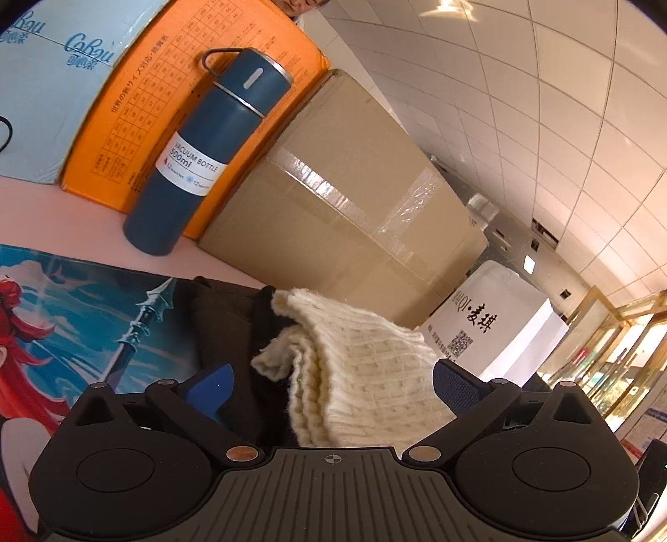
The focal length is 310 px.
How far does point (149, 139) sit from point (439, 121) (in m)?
4.714

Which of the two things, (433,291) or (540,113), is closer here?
(433,291)

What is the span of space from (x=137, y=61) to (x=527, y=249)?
5.927 meters

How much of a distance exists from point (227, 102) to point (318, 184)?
0.165 meters

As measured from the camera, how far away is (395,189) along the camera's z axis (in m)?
0.417

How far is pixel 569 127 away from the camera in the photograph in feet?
6.063

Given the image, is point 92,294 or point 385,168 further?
point 385,168

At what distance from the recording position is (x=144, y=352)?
19.0cm

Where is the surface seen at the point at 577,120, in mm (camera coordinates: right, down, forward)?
(1977, -1363, 1685)

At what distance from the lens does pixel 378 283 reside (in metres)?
0.502

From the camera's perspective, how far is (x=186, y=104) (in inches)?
10.39

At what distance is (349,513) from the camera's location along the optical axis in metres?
0.044

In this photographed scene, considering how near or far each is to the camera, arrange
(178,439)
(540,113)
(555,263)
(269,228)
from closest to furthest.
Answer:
(178,439) < (269,228) < (540,113) < (555,263)

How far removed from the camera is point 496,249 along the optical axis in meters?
5.359

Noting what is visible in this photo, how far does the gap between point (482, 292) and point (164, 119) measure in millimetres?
594

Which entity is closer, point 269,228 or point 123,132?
point 123,132

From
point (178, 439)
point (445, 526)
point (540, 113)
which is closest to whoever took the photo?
point (445, 526)

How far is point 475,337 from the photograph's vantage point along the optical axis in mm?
523

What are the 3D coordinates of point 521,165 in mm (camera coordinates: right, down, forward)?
(2321, -1521, 3161)

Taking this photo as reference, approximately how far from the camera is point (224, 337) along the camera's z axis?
22.9 centimetres

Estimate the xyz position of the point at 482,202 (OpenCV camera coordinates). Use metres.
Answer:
(2.739, -1.570, 5.179)

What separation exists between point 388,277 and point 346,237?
11.1cm

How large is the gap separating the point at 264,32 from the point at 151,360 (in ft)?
1.119
